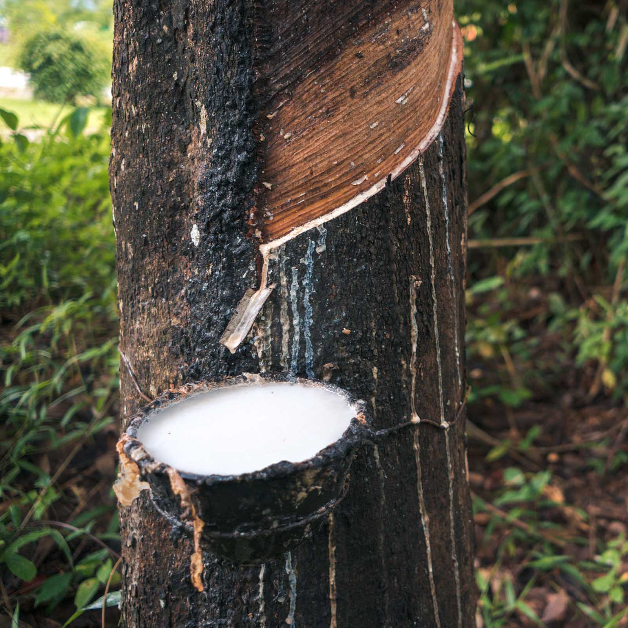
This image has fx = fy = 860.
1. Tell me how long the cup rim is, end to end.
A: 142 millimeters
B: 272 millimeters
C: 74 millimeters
A
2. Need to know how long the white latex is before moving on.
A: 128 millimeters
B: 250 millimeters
A
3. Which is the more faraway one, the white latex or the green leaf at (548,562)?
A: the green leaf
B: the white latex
A
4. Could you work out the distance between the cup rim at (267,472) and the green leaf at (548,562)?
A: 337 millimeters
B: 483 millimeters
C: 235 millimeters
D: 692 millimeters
B
